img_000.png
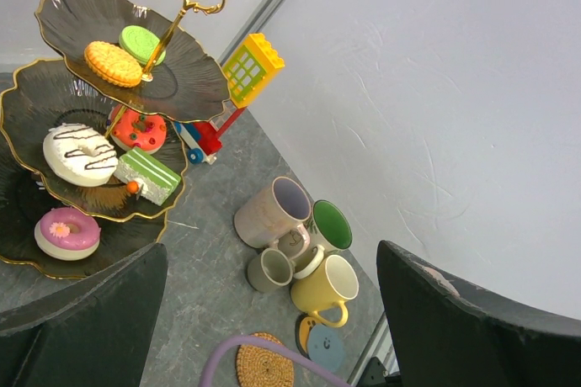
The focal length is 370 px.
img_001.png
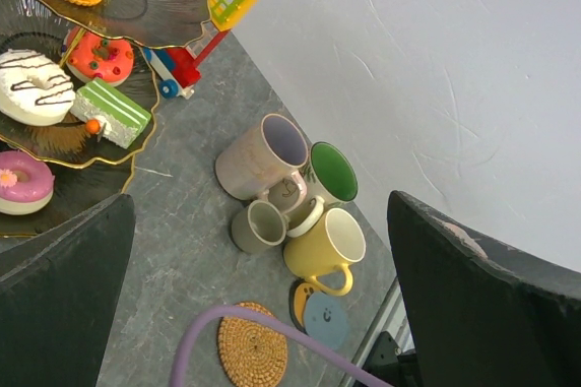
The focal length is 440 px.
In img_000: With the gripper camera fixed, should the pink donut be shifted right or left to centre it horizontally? right
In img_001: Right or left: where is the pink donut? left
